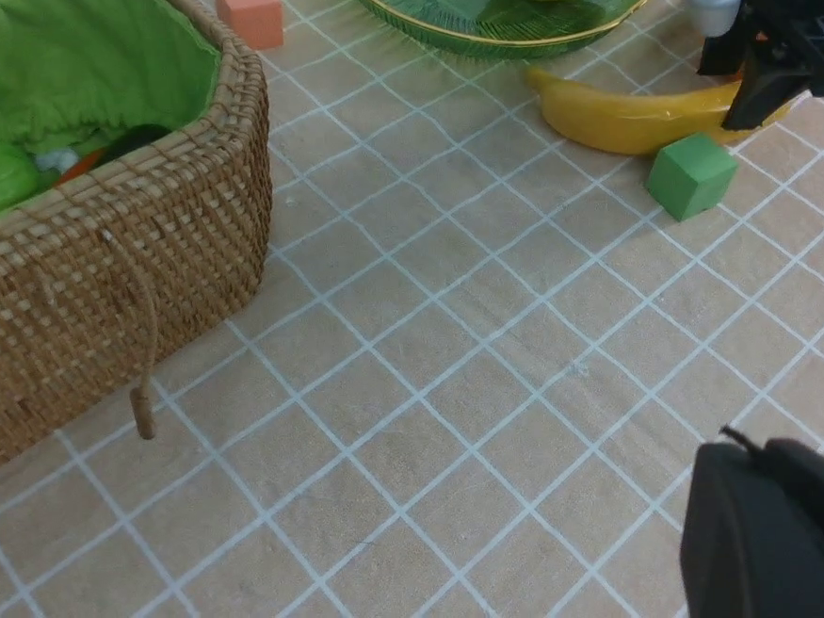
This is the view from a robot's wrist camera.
> Please work out how wide the green cube at (691, 173) is. Report lengths in inches.
2.0
> Tell me the distance from the viewpoint to the green cube at (691, 173). Report lengths in inches.
20.5
